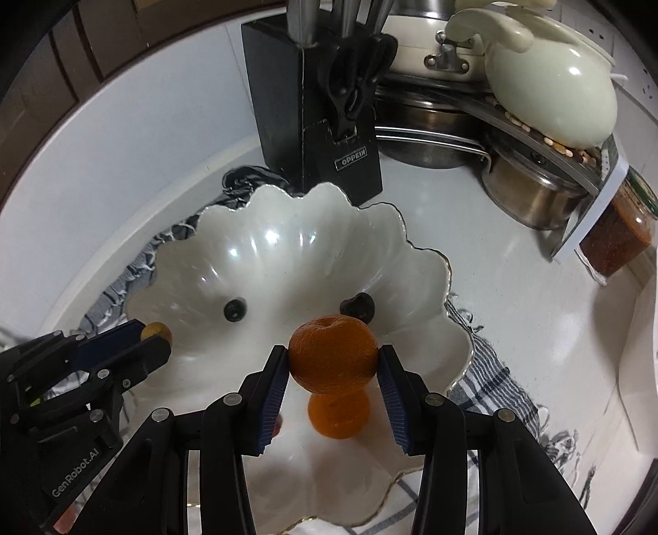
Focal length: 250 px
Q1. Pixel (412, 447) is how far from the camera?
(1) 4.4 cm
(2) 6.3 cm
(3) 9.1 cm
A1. (2) 6.3 cm

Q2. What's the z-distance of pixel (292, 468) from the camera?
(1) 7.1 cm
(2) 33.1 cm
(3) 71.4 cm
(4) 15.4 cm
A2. (4) 15.4 cm

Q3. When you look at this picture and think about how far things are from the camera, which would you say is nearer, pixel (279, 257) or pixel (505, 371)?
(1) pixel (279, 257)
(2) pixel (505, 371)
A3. (2) pixel (505, 371)

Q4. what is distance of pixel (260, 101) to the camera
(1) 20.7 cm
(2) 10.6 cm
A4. (1) 20.7 cm

